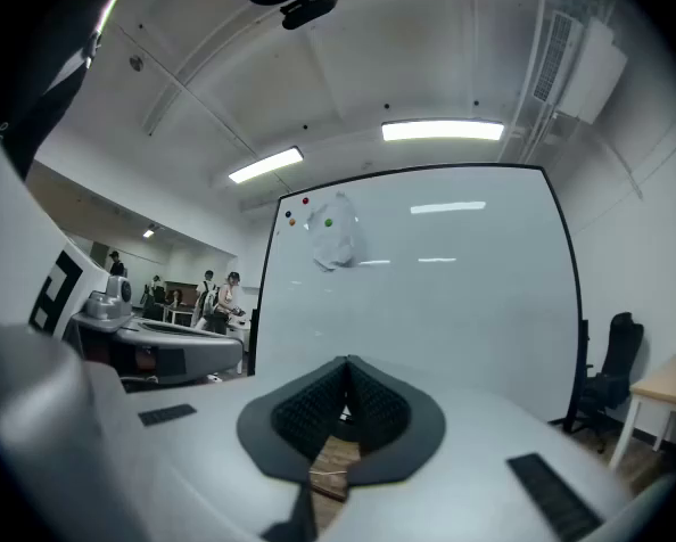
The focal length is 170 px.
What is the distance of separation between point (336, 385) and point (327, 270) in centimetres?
55.2

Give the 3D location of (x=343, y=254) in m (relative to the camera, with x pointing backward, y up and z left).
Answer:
(-0.601, 0.058, -0.018)

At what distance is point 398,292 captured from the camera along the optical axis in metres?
0.508

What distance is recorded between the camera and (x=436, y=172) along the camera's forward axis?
1.783 feet

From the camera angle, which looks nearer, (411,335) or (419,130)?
(411,335)

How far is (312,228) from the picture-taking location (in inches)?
27.82

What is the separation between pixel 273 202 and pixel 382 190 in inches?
132.02

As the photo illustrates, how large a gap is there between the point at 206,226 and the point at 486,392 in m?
4.437

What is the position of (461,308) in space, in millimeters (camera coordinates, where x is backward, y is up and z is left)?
(-419, -106, -353)

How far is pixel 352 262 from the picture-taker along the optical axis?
60.0cm

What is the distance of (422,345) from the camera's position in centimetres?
44.0

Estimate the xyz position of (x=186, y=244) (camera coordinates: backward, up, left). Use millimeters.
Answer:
(-3466, 667, 3768)

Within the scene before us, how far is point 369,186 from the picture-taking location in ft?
2.132

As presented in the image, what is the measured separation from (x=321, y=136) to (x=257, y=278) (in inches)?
125.45

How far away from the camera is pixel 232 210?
357.0cm

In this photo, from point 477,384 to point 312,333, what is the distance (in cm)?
55.2

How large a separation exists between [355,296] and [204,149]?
3.352 m

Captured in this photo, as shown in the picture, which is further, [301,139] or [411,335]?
[301,139]

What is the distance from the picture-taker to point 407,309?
484 mm

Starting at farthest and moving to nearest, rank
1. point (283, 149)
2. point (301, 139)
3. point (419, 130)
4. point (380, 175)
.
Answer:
1. point (301, 139)
2. point (283, 149)
3. point (419, 130)
4. point (380, 175)

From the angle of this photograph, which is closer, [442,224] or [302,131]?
[442,224]

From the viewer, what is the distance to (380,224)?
0.588 meters

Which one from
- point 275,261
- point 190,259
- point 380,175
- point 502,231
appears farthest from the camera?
point 190,259
